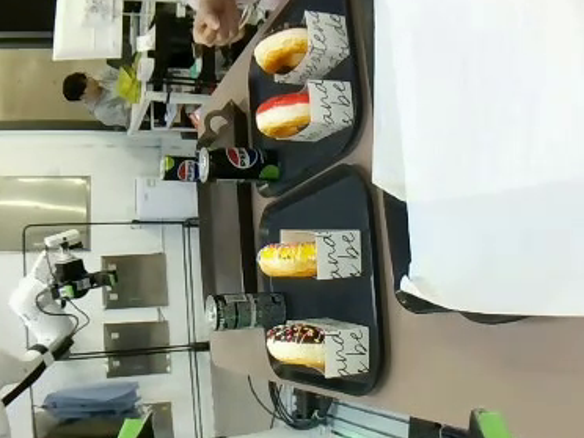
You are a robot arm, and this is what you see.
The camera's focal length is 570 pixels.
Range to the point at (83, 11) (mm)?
Maybe 2440mm.

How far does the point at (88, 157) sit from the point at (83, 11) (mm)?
It's about 1566mm.

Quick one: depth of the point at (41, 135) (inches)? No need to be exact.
146in, roughly.

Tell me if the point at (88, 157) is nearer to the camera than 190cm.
no

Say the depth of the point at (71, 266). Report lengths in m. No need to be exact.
Somewhere near 1.18m.

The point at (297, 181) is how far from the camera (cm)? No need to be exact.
79cm from the camera.

